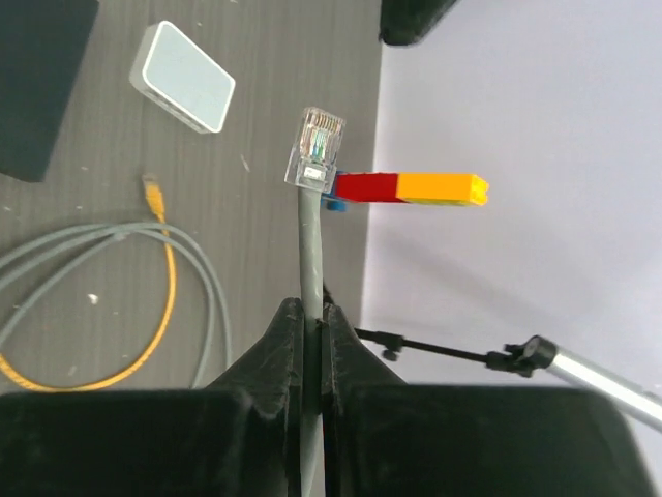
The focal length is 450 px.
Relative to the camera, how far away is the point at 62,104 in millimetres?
347

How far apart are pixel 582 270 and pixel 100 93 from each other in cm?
66.8

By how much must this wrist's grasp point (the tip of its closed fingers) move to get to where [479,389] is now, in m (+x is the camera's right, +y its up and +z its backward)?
(0.017, 0.009, 0.115)

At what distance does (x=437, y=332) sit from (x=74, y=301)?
1.911ft

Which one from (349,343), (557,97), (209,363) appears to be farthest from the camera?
(557,97)

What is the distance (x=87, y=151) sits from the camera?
1.277 ft

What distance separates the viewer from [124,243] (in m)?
0.42

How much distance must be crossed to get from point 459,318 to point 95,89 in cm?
62.6

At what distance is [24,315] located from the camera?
35.5 cm

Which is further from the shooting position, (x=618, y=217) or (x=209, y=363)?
(x=618, y=217)

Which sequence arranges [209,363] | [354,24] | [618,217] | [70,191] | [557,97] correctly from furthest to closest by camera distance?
[354,24] > [557,97] > [618,217] > [209,363] > [70,191]

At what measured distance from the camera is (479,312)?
29.55 inches

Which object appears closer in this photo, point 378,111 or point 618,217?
point 618,217

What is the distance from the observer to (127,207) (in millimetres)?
426

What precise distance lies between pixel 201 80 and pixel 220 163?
0.10 m

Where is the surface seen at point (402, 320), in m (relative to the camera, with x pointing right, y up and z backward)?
(0.131, -0.131, -0.819)

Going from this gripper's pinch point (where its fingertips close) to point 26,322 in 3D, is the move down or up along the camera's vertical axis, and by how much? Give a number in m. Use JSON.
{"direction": "down", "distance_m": 0.040}

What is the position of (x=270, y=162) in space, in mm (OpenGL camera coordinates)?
(-80, 114, -591)

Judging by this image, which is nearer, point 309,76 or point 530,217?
point 309,76

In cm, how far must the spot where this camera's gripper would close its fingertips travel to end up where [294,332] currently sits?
4.4

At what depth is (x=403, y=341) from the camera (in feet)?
1.99

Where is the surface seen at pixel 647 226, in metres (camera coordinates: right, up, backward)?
(0.444, 0.031, -0.630)

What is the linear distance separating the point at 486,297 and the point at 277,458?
740mm

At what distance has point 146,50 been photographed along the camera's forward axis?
41.3 centimetres

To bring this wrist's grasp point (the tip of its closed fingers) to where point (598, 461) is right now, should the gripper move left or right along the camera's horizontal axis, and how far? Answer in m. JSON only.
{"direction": "right", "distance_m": 0.024}

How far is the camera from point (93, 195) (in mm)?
396

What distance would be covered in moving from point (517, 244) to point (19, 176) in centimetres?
66.5
